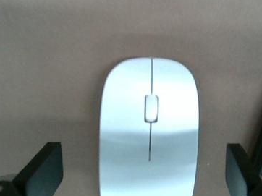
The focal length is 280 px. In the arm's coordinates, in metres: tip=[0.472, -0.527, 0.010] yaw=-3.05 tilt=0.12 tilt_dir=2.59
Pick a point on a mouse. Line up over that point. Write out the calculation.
Mouse: pixel (149, 137)
Spot straight below the gripper: (144, 164)
Gap right in the image: about 0.003 m
Gap up in the image: about 0.021 m
Image right, in the arm's axes = (cos(yaw), sin(yaw)) = (cos(-3.05), sin(-3.05)) = (-0.996, -0.091)
Image up, in the arm's axes = (-sin(yaw), cos(yaw)) = (0.091, -0.996)
Move = gap right * image right + gap up * image up = 0.003 * (-0.996, -0.091) + 0.021 * (0.091, -0.996) = (-0.001, -0.021) m
New position = tip + move = (0.472, -0.527) + (-0.001, -0.021) = (0.471, -0.548) m
Length of the move = sqrt((-0.001)^2 + (-0.021)^2) = 0.021 m
Already lined up (within 0.02 m)? 0.021 >= 0.02, so no
